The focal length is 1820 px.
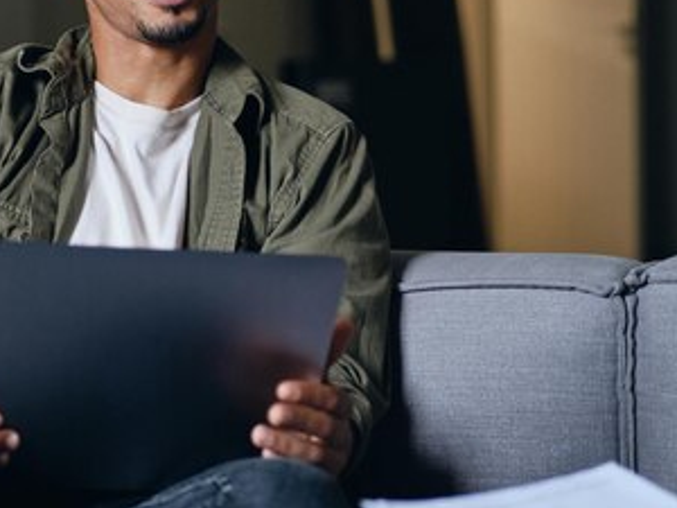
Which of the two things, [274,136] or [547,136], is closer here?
[274,136]

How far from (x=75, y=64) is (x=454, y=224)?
18.2 ft

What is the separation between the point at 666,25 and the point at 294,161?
6.38 m

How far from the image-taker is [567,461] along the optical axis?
1.80 metres

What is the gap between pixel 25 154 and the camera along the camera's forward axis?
1.80 m

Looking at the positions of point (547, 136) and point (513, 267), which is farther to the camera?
point (547, 136)

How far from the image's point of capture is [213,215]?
1794mm

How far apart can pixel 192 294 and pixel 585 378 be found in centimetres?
57

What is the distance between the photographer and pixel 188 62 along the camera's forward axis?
6.14ft

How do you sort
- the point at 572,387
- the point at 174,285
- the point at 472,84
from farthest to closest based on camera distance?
the point at 472,84 → the point at 572,387 → the point at 174,285

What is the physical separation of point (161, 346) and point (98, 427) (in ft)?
0.37

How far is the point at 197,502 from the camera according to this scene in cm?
142

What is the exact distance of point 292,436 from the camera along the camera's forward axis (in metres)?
1.48

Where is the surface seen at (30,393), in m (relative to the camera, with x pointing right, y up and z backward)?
(-0.24, -0.11, -1.40)

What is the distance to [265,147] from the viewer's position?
6.02ft

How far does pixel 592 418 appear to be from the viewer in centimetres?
180

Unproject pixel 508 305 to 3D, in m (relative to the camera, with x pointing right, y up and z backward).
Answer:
(0.17, -0.05, -1.83)

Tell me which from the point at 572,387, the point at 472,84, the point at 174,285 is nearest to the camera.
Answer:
the point at 174,285

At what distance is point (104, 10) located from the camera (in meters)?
1.85

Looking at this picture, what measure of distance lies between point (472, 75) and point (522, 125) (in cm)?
38

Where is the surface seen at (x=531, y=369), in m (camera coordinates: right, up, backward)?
(0.19, -0.11, -1.81)

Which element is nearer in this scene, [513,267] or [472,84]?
[513,267]

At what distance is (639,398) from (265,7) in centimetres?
518
